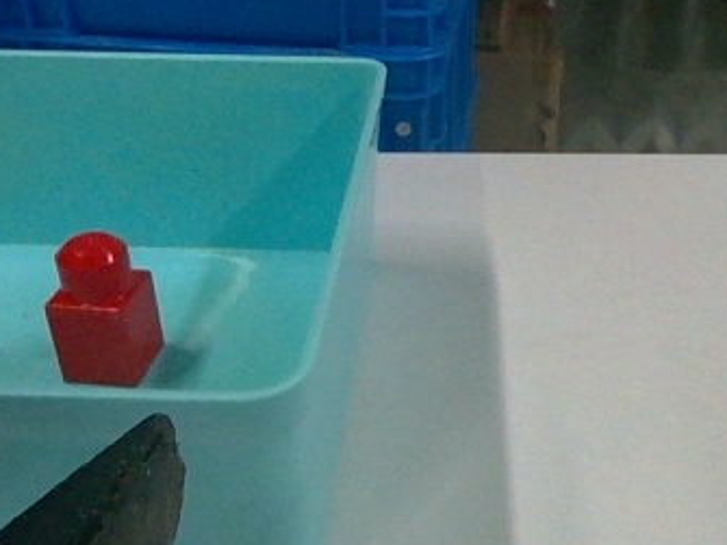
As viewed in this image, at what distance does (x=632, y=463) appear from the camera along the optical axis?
12.26 inches

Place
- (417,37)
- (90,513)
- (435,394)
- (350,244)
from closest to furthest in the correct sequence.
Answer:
(90,513), (350,244), (435,394), (417,37)

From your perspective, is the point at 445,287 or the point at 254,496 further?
the point at 445,287

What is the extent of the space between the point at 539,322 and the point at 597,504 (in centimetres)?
10.8

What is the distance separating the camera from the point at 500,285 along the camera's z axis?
1.353 feet

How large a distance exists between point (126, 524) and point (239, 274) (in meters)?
0.327

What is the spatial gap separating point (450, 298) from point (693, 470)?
138 mm

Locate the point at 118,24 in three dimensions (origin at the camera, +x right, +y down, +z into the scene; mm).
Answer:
(-159, -162, 585)

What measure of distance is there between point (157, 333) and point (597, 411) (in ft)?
0.585

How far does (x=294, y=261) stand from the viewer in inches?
16.39

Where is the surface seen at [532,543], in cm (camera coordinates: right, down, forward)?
(5.6, 9.0, 28.4)

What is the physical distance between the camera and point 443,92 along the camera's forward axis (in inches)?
22.95

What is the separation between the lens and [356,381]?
355 mm

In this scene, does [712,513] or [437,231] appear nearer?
[712,513]

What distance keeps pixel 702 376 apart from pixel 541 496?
0.100m

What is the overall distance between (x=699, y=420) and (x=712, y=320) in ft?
0.242

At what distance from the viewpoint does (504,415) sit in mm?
335

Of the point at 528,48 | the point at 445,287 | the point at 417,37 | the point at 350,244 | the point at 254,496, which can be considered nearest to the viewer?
the point at 254,496

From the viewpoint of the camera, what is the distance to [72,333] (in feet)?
1.082

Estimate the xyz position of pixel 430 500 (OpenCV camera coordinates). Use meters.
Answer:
(0.023, 0.079, 0.301)

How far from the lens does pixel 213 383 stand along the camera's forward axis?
1.144ft

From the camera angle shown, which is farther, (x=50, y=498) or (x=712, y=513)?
(x=712, y=513)

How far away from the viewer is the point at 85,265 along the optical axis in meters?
0.321
